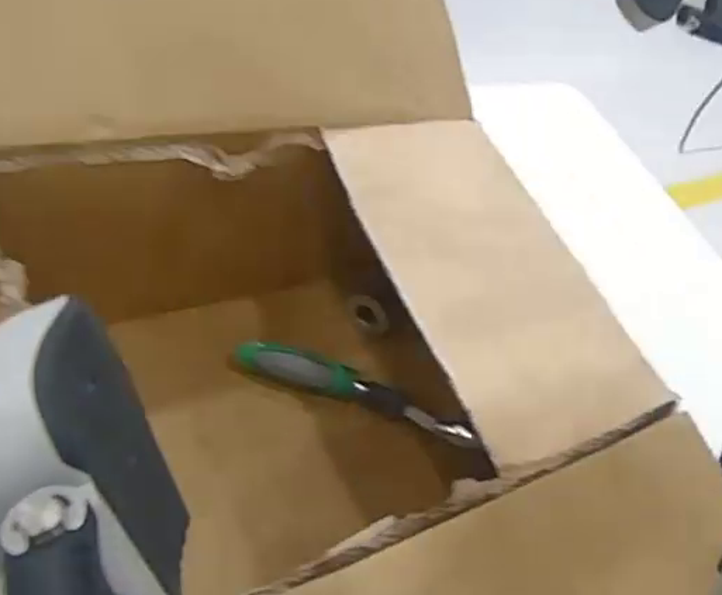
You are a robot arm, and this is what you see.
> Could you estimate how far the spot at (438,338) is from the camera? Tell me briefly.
The spot at (438,338) is at a depth of 35.2 cm.
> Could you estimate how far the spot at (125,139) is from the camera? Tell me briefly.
The spot at (125,139) is at a depth of 35.3 cm.
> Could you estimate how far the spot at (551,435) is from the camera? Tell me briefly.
The spot at (551,435) is at a depth of 32.8 cm.
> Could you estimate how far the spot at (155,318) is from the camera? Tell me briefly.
The spot at (155,318) is at a depth of 47.4 cm.
